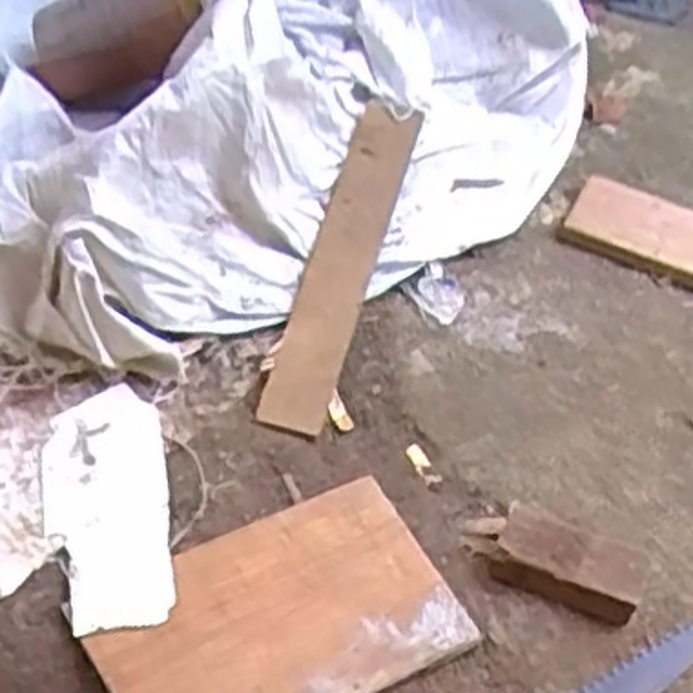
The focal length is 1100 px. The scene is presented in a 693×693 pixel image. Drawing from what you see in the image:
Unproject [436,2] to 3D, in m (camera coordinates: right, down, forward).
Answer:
(0.106, -0.405, 1.337)

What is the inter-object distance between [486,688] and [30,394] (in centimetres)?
46.5

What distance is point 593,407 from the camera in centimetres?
102.2

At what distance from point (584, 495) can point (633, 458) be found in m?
0.066

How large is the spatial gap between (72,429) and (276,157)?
1.104 feet

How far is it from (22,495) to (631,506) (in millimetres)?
515

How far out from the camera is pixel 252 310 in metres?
1.044

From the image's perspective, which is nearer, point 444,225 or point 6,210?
point 6,210

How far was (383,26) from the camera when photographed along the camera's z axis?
1.320m

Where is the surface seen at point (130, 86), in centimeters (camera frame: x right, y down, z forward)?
(-23.4, -28.0, 121.2)

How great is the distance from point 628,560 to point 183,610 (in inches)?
13.81

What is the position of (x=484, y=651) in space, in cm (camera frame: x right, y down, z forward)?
(10.5, 23.3, 83.2)

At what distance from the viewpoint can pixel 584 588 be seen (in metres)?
0.840

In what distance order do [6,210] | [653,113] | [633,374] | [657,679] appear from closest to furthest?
[657,679]
[6,210]
[633,374]
[653,113]

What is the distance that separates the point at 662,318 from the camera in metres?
1.113

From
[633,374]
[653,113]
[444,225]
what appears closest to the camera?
[633,374]

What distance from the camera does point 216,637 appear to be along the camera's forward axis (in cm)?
80.8

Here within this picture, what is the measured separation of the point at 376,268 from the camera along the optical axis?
3.611 feet

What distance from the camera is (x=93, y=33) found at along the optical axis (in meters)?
1.209

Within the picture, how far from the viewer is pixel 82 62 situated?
3.789ft

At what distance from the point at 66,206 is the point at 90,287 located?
8.4 cm

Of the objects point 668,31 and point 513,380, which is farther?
point 668,31

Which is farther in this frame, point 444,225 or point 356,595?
point 444,225
